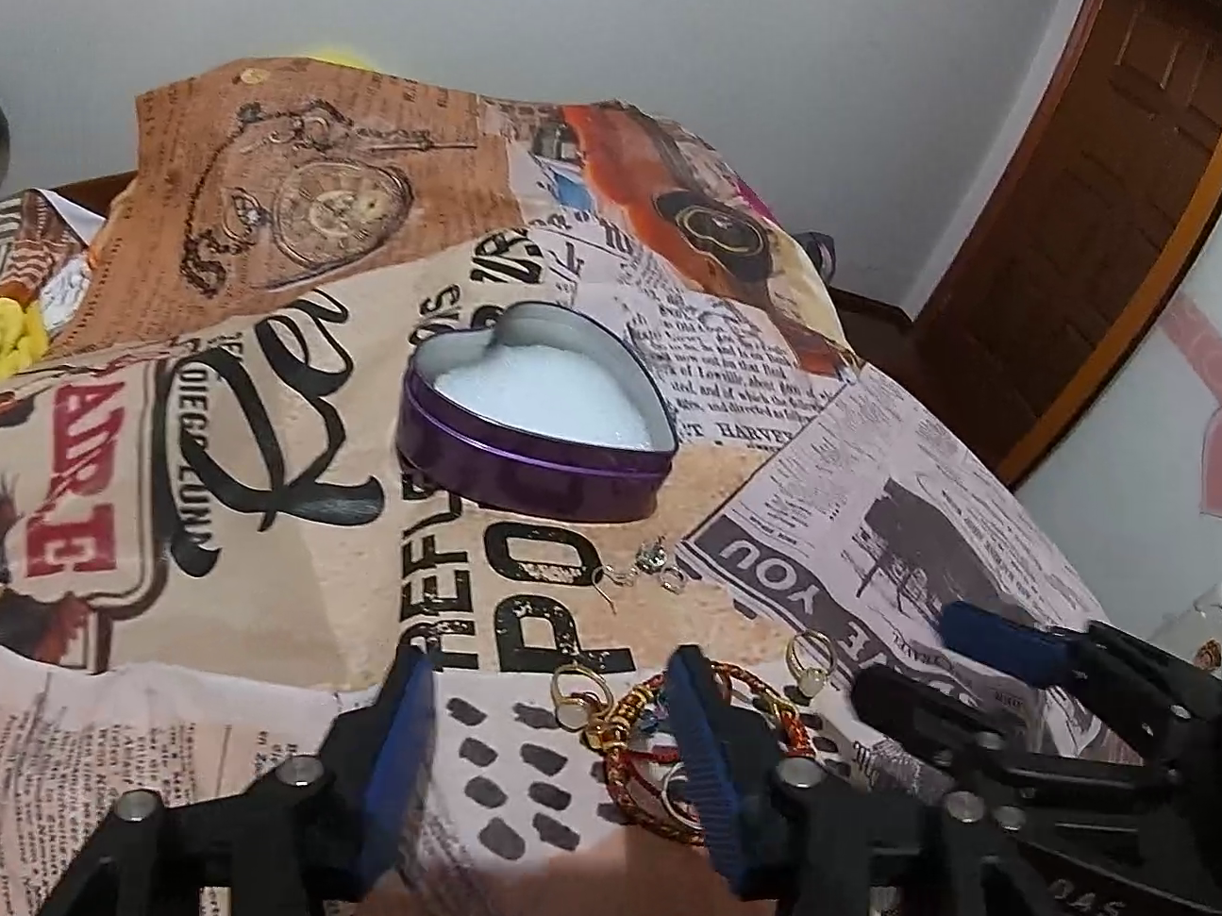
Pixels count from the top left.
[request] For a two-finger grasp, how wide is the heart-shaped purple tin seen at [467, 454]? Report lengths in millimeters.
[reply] 99 mm
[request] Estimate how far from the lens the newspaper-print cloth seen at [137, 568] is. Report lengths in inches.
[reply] 6.7 in
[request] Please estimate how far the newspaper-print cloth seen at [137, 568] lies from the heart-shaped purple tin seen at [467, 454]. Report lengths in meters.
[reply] 0.129 m
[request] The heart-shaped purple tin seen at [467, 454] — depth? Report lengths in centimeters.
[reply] 19.1 cm
